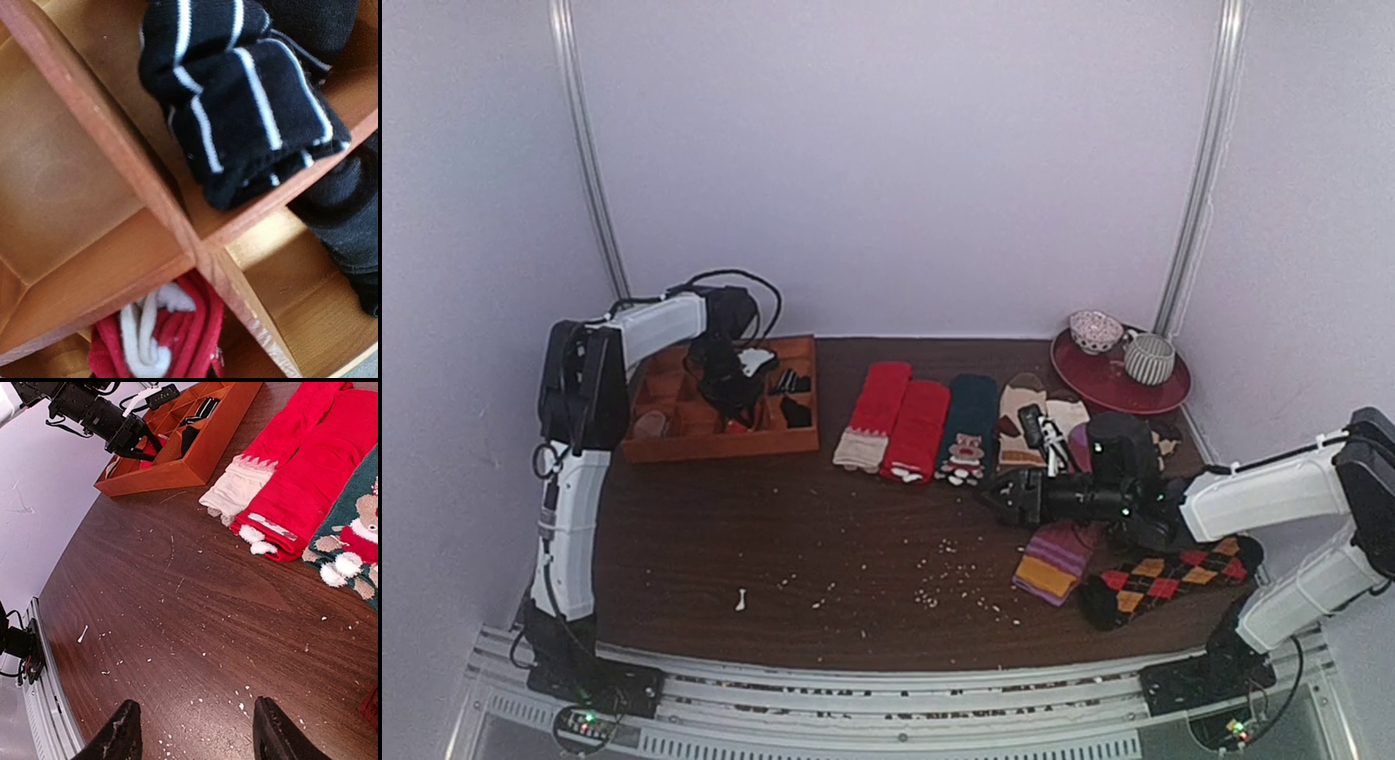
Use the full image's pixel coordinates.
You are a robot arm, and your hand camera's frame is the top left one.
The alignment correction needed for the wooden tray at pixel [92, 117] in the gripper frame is zero inches left and three inches up.
